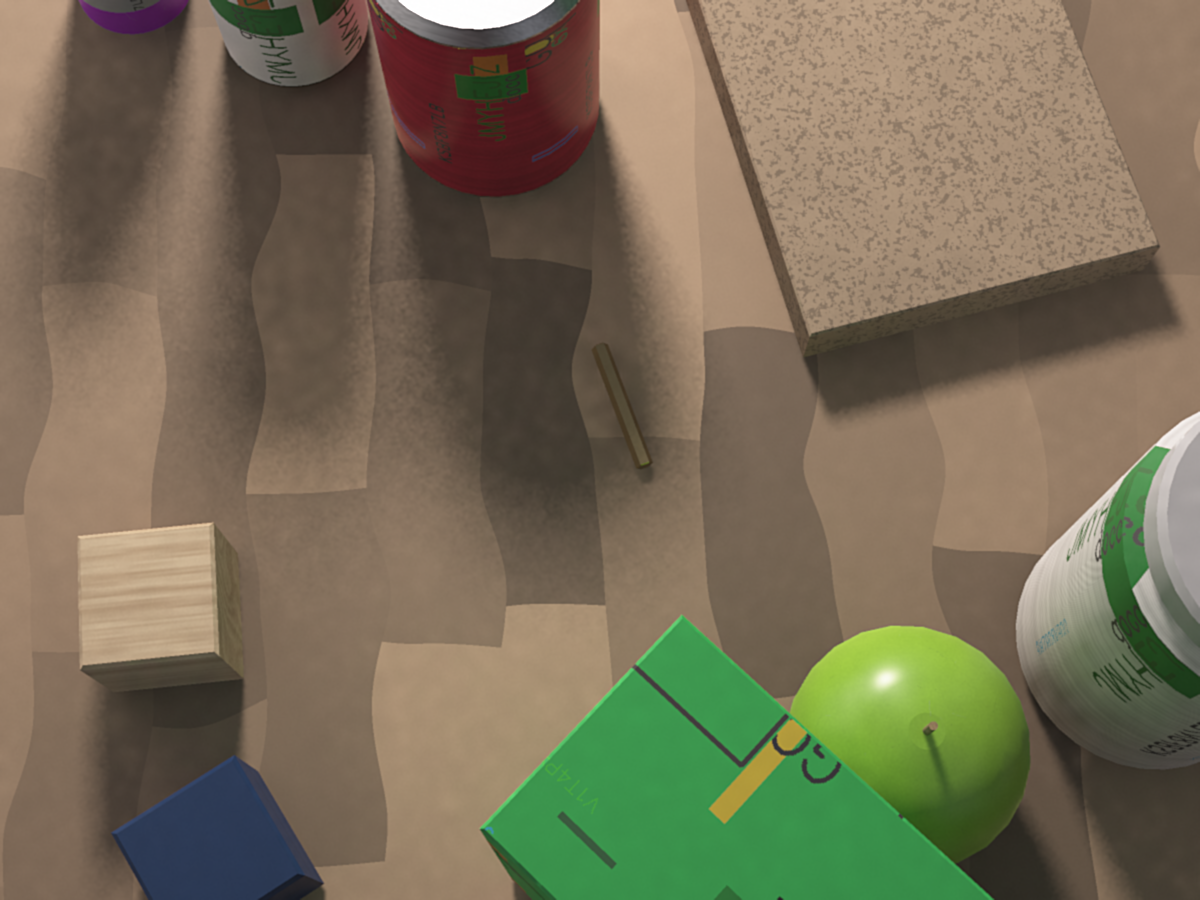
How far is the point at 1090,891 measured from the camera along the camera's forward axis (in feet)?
1.811

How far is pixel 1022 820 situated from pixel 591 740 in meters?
0.220

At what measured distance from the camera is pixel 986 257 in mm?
593

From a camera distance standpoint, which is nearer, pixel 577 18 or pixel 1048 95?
pixel 577 18

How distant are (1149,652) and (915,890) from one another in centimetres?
11.5

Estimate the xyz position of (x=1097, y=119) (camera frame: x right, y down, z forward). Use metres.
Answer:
(0.173, -0.115, 0.609)

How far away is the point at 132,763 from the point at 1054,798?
0.295 metres

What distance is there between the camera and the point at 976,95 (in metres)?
0.612

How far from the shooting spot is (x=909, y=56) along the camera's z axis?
0.616m

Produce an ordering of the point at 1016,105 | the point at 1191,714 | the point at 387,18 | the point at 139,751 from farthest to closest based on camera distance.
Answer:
1. the point at 1016,105
2. the point at 139,751
3. the point at 387,18
4. the point at 1191,714

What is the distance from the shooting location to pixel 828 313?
1.926 feet

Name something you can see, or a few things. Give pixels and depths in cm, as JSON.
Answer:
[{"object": "block", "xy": [218, 842], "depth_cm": 51.4}]

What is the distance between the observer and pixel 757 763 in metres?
0.393

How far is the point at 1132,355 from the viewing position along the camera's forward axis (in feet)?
1.988

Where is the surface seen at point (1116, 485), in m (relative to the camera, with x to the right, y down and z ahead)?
(0.144, 0.010, 0.490)

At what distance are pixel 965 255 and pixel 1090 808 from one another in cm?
18.6

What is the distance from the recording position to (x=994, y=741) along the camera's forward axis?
503 millimetres

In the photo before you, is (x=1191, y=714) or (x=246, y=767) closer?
(x=1191, y=714)
